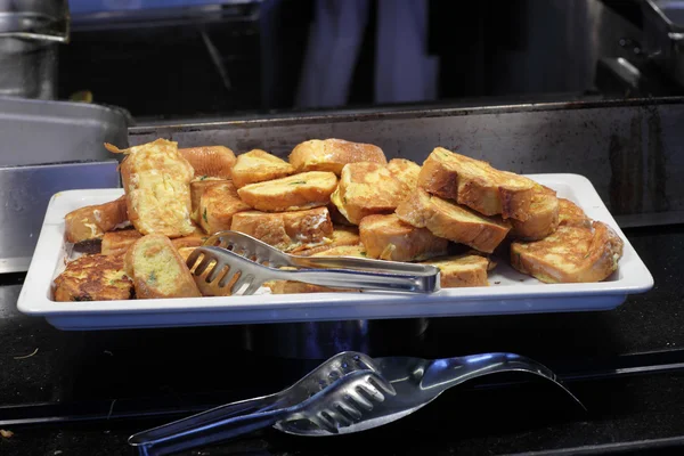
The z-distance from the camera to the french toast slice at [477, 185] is 115.0 cm.
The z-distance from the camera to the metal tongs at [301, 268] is 112.4 cm.
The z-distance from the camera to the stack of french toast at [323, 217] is 118.3 cm.
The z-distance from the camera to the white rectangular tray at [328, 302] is 107.0 cm.
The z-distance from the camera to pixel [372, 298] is 107.4 cm.
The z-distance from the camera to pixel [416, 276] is 107.1 cm.
